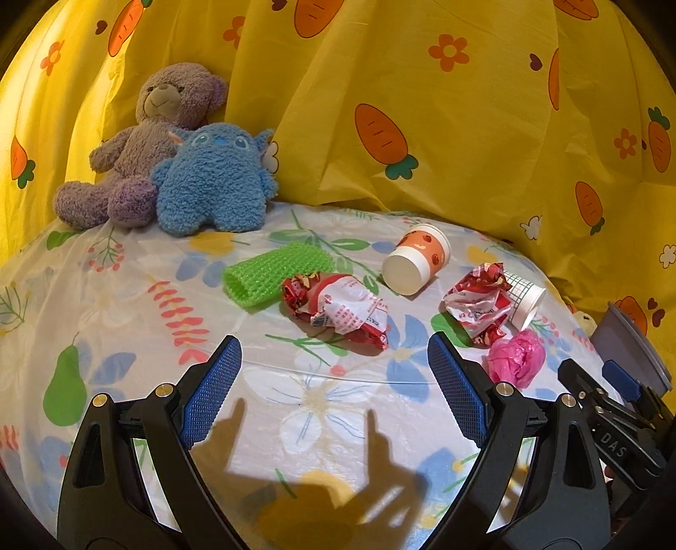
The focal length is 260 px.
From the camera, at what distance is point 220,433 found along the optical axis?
0.439 ft

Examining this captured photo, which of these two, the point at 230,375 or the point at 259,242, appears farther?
the point at 259,242

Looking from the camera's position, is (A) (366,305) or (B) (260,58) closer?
(A) (366,305)

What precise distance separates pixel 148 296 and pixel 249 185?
0.209 metres

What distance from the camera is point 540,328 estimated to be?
0.929 feet

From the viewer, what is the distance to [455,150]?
394 mm

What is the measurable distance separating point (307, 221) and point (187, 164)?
20.7 centimetres

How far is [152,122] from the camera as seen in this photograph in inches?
13.10

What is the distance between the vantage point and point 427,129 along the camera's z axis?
15.86 inches

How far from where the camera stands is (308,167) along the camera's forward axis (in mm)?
374

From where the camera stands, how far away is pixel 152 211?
298 mm

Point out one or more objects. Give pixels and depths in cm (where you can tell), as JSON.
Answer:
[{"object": "yellow carrot-print curtain", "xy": [465, 127], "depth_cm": 36.0}, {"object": "pink plastic bag", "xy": [516, 358], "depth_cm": 17.8}, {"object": "floral-sheeted bed", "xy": [106, 296]}, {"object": "crumpled red wrapper", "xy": [338, 309], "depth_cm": 19.8}, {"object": "green mesh sleeve", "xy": [275, 271]}, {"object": "orange paper cup", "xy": [416, 265], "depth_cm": 27.1}]

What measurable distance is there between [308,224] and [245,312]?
20.5cm

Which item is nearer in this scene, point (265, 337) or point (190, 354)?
point (190, 354)

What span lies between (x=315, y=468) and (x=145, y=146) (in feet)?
1.729

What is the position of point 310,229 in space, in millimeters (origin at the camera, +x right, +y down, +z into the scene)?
(-36, -59, 382)

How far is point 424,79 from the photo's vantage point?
1.155 ft

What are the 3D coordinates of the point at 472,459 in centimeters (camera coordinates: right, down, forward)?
(10.5, 14.5, 13.5)
